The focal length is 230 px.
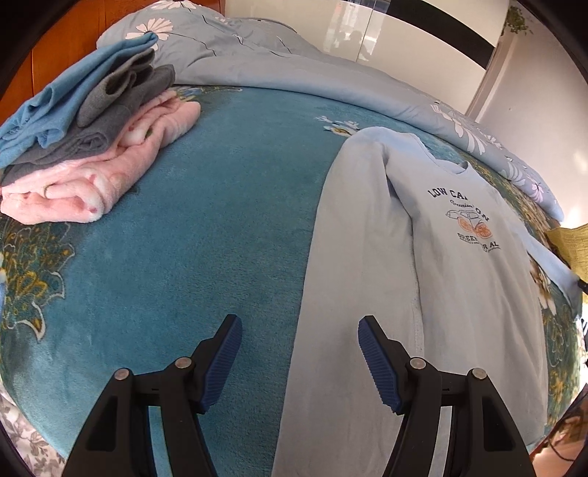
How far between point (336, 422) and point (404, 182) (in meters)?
0.240

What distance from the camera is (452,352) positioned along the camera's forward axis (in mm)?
127

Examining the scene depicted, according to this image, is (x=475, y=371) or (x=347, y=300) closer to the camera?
(x=475, y=371)

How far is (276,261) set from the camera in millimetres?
163

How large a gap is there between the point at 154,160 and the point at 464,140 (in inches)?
27.76

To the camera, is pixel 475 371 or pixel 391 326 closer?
pixel 475 371

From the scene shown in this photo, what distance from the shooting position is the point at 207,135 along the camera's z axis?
255mm

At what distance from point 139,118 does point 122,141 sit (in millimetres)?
35

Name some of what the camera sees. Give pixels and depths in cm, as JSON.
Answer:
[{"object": "light blue shirt", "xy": [470, 294], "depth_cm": 17.0}]

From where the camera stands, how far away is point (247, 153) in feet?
0.789

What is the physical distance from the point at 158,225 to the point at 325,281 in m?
0.141

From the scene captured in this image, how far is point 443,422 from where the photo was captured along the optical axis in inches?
4.09

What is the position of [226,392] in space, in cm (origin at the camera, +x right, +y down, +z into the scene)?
(-4.0, 7.5, 10.6)

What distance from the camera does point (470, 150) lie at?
17.83 inches

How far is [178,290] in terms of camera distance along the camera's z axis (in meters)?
0.135

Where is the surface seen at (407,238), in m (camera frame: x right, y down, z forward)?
(0.103, -0.019, 0.195)

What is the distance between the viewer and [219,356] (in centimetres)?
8.3

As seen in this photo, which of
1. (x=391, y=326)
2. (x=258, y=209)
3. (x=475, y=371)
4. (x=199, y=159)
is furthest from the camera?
(x=199, y=159)
